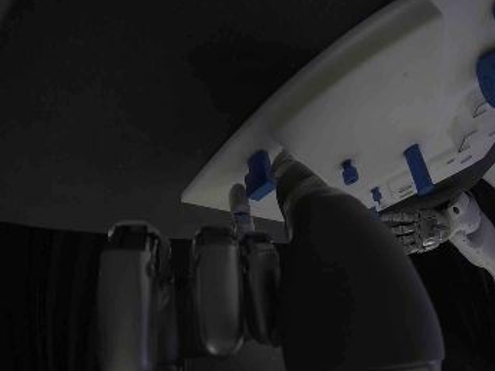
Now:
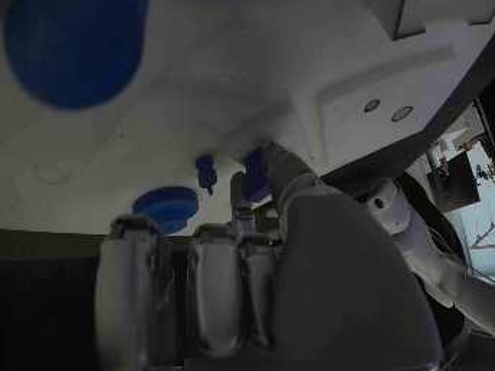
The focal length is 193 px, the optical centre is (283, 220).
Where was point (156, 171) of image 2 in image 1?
[356, 193]
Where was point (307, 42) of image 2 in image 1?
[428, 149]
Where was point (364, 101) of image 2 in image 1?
[446, 160]
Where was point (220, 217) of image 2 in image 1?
hidden
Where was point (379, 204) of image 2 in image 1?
[456, 211]
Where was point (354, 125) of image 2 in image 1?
[441, 169]
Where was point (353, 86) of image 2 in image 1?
[442, 157]
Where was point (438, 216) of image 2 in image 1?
out of view
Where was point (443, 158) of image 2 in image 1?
out of view
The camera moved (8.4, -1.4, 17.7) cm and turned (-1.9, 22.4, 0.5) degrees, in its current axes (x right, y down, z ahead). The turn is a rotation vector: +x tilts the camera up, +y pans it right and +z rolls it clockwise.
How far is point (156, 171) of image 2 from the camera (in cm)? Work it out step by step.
Match in image 1: (356, 193)
Lens distortion: too large to triangulate
Depth by eye ≈ 11.6 cm
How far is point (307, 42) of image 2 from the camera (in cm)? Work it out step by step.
Match in image 1: (428, 149)
Lens distortion: too large to triangulate
Depth by eye ≈ 7.5 cm
